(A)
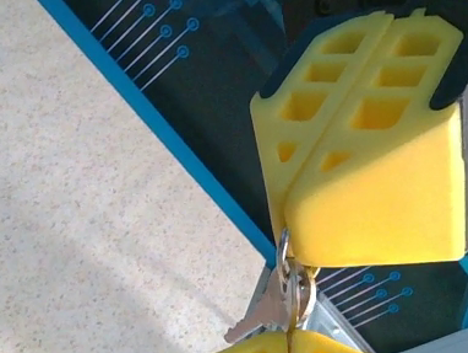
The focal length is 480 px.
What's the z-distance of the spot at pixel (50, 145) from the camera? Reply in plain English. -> The spot at pixel (50, 145) has a depth from the camera of 0.549m.
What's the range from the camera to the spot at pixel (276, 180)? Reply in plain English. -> From the viewpoint of this photo, the spot at pixel (276, 180) is 0.094m away.
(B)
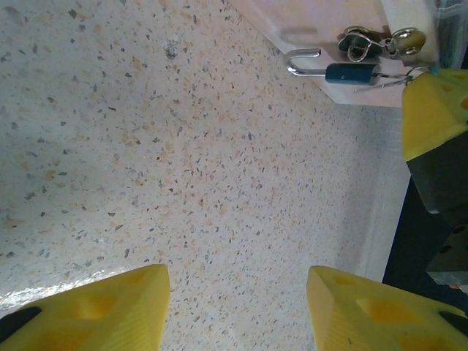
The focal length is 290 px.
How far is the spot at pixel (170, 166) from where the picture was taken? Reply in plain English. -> Seen from the camera, the spot at pixel (170, 166) lies at a depth of 0.139m.
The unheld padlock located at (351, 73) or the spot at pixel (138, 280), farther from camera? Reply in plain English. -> Looking at the unheld padlock located at (351, 73) and the spot at pixel (138, 280), the one further back is the unheld padlock located at (351, 73).
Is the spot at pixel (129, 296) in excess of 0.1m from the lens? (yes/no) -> No.
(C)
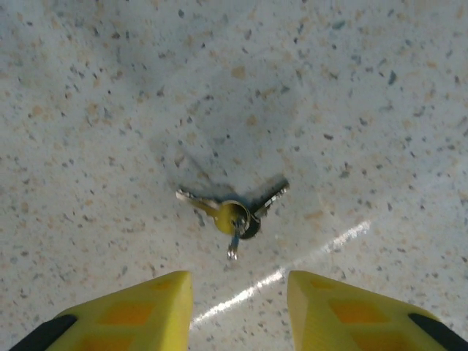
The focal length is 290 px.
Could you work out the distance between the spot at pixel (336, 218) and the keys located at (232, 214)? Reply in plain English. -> The real-world distance between the spot at pixel (336, 218) and the keys located at (232, 214) is approximately 0.041m.
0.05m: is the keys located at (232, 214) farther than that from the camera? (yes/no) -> Yes.
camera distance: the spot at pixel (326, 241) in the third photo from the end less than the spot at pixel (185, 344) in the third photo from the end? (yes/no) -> Yes.
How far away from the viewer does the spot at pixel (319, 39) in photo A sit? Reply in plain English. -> The camera is separated from the spot at pixel (319, 39) in photo A by 0.123m.
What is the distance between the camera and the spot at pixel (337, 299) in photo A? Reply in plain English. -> The distance between the lens and the spot at pixel (337, 299) in photo A is 0.808m.
